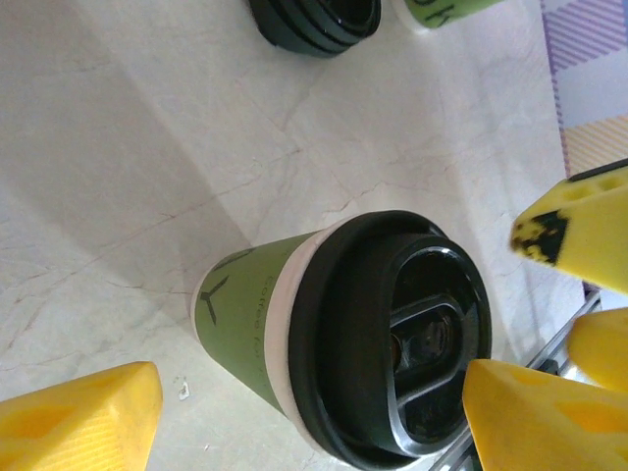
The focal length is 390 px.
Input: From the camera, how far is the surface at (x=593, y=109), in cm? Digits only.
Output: 56.7
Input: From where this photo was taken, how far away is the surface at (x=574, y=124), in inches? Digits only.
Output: 23.1
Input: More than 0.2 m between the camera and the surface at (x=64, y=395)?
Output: No.
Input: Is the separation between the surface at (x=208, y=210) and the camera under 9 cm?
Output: No.
